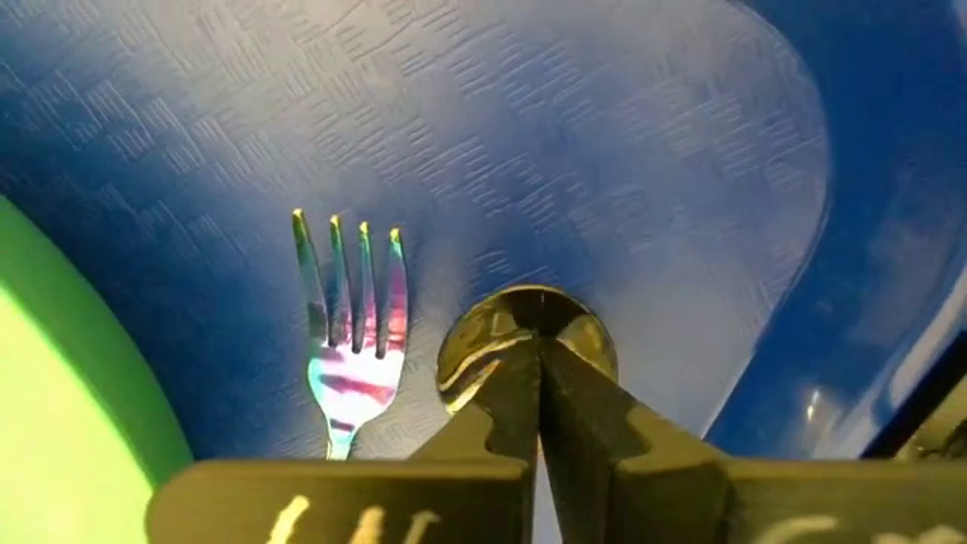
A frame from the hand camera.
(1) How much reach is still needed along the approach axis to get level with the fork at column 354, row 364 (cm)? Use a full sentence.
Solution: In the gripper's forward direction, the gap from the tips to the fork at column 354, row 364 measures 1.0 cm.
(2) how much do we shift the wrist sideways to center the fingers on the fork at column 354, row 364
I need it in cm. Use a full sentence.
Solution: Measured sideways from the fingers, the position of the fork at column 354, row 364 is 4.3 cm to the left.
